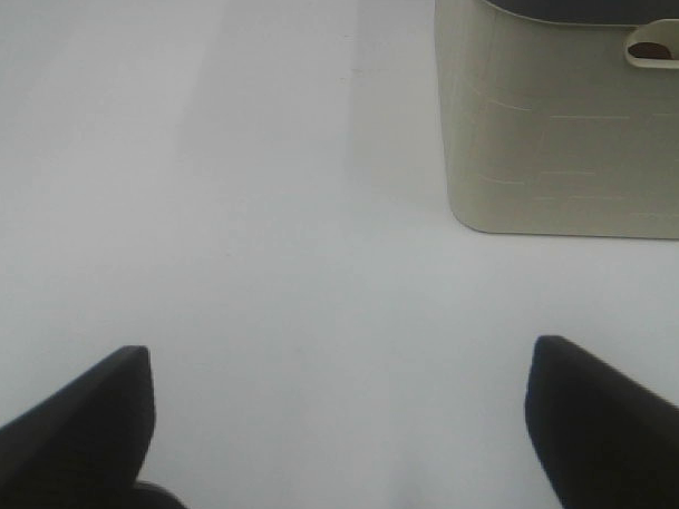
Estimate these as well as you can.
camera proximity the spot at pixel (353,388) vs the spot at pixel (158,268): spot at pixel (353,388)
closer to viewer the spot at pixel (456,491) vs the spot at pixel (597,261): spot at pixel (456,491)
the spot at pixel (197,10) distance to camera (mm): 648
est. distance the spot at pixel (158,268) to the spot at pixel (353,388) (mm): 177
